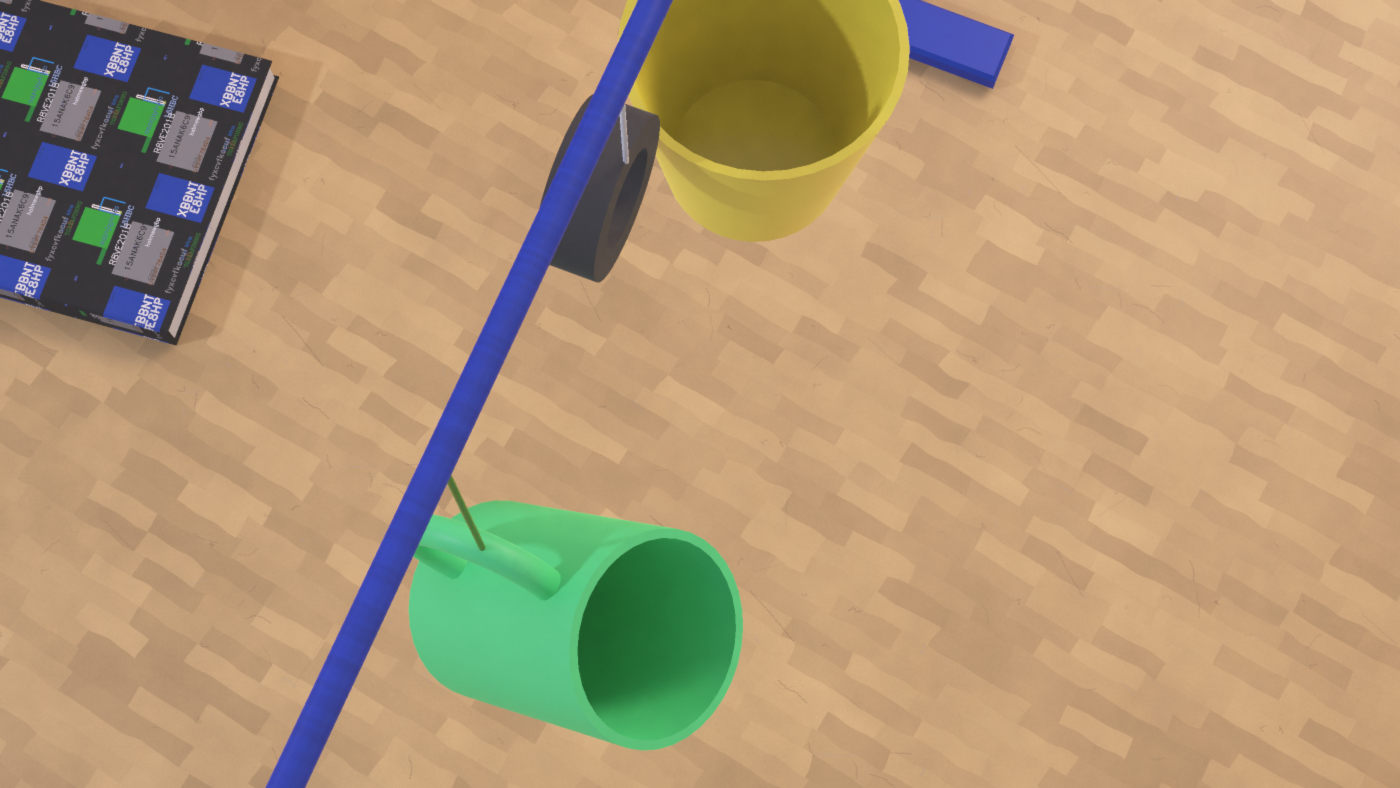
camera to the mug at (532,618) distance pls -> 55.6 centimetres
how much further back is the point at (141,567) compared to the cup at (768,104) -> 24.0 centimetres
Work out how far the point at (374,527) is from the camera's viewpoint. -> 90.9 centimetres
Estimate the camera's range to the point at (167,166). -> 94.4 centimetres
